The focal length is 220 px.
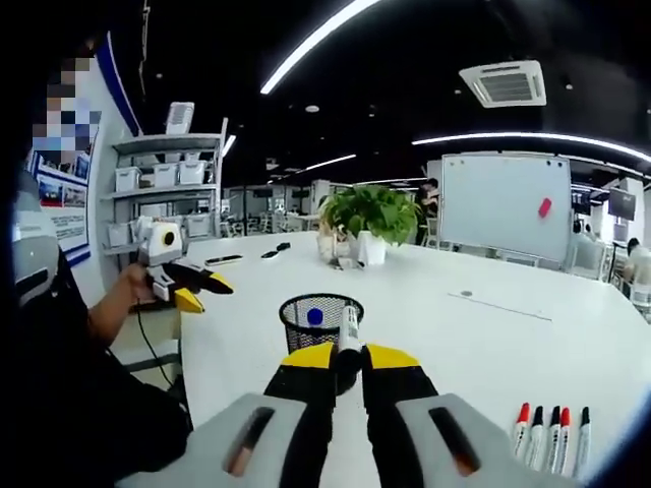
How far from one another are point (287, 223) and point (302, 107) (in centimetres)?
316.5

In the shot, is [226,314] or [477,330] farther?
[226,314]

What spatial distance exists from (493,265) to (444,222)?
2.110ft

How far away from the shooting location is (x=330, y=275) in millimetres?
680

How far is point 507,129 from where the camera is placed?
2.43 m

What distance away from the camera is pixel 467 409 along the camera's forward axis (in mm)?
44

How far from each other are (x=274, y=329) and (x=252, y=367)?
106 mm

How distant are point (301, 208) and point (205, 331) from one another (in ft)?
18.78

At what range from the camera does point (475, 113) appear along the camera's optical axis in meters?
2.33

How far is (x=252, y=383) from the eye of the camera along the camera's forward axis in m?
0.21

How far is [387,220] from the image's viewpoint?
682 millimetres

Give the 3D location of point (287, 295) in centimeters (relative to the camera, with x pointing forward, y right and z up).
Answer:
(50.8, -13.2, -11.5)

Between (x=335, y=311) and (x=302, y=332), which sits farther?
(x=335, y=311)

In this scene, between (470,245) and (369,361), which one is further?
(470,245)

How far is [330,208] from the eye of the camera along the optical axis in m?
0.85

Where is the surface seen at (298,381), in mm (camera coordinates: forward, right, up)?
(68, -16, -50)

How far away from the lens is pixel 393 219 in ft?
2.28

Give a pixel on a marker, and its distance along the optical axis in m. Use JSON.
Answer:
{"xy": [348, 333], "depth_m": 0.128}

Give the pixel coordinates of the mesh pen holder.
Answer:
(320, 318)
